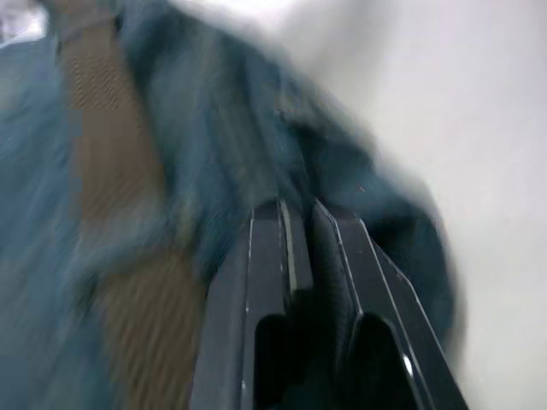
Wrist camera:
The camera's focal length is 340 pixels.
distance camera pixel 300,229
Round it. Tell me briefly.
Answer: Close to 0.07 metres.
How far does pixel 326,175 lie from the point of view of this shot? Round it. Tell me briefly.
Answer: Roughly 0.10 metres from the viewpoint.
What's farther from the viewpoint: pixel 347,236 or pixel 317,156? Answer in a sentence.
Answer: Pixel 317,156 is farther.
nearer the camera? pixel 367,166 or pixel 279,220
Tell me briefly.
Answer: Pixel 279,220.
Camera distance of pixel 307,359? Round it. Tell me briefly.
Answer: 0.07 metres.
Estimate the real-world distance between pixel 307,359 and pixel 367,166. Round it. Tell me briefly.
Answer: Straight line: 0.06 metres.
